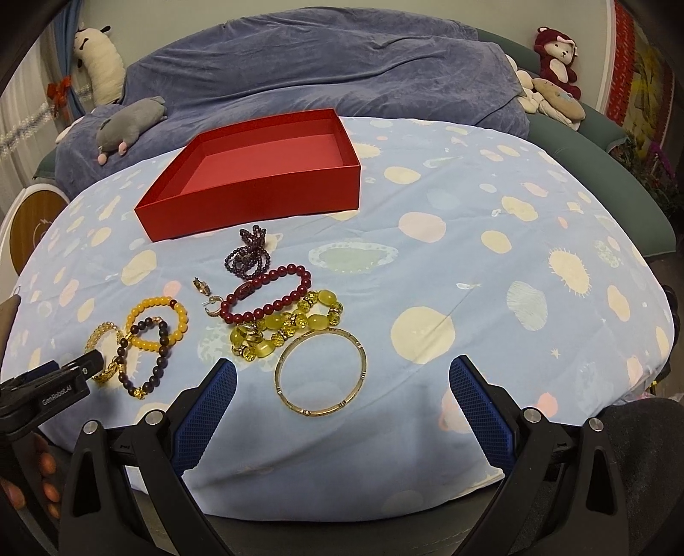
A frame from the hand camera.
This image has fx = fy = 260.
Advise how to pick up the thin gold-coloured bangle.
Grip its rim gently, without squeezing.
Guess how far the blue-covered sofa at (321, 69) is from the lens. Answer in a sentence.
The depth is 93.6 cm.
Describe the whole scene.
Several beaded bracelets and a gold-coloured bangle lie on a light blue patterned cloth, near an open red box. Behind them is a sofa draped in a blue-grey cover, with plush toys on it. Dark gripper jaws with blue pads reach in from the bottom of the view.
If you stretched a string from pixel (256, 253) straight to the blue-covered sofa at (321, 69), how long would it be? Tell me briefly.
Looks like 123.4 cm.
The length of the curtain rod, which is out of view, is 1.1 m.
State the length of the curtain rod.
The curtain rod is 1.1 m long.
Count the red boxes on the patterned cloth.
There is one red box on the cloth.
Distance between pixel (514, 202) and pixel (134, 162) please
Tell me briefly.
Straight line: 123.4 cm.
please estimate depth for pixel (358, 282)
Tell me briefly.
Somewhere near 20.3 cm.
